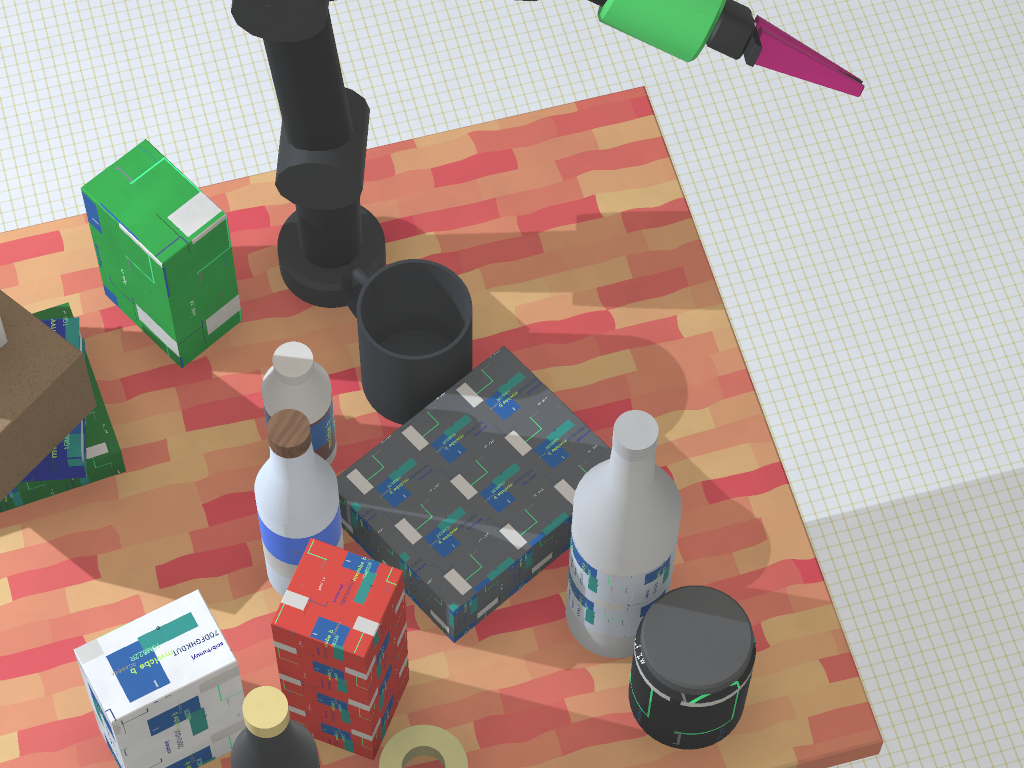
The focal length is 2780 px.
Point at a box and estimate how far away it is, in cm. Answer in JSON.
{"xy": [165, 687], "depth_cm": 191.5}
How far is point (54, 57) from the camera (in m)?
3.178
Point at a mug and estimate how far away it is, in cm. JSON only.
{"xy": [410, 326], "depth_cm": 221.7}
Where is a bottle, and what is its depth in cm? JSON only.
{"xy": [294, 497], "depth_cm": 197.3}
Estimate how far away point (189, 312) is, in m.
2.150
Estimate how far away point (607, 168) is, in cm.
230.1
